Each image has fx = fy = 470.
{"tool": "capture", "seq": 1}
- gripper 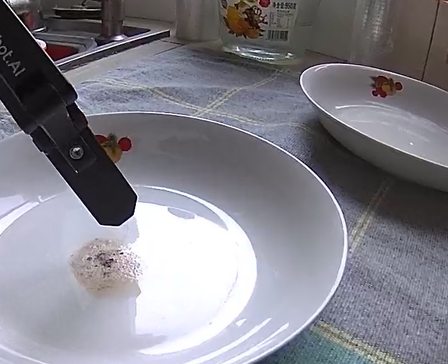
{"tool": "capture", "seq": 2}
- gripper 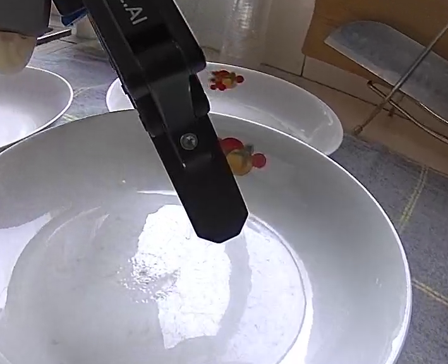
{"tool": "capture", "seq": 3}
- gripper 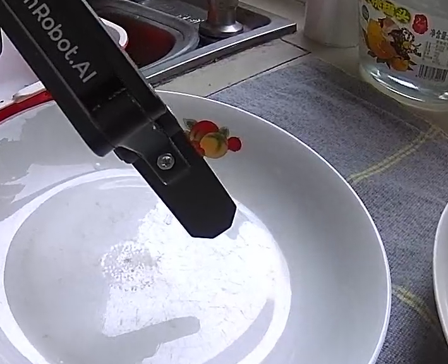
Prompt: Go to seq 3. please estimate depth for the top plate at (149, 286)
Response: I'd say 16.2 centimetres.

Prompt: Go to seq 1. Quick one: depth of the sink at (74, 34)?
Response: The depth is 60.2 centimetres.

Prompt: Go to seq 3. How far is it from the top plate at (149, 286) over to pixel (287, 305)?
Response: 5.0 centimetres

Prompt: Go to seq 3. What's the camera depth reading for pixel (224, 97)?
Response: Roughly 33.2 centimetres.

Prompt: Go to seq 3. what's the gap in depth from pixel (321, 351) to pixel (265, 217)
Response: Something like 5.8 centimetres.

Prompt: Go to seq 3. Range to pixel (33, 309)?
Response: That's 14.2 centimetres.

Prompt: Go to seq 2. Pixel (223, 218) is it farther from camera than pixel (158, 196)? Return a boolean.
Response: False

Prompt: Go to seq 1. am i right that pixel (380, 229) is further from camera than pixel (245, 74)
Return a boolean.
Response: False

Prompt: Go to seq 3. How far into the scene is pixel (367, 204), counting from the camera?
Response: I'd estimate 25.4 centimetres.

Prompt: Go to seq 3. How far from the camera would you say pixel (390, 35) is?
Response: Estimated at 31.8 centimetres.

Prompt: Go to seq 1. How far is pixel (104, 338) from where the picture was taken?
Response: Looks like 15.7 centimetres.

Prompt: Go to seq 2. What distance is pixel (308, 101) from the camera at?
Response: Pixel (308, 101) sits about 39.9 centimetres away.

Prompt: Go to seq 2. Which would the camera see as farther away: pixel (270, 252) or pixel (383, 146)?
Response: Probably pixel (383, 146).

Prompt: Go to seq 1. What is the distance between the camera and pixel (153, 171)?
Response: The camera is 24.7 centimetres from pixel (153, 171).

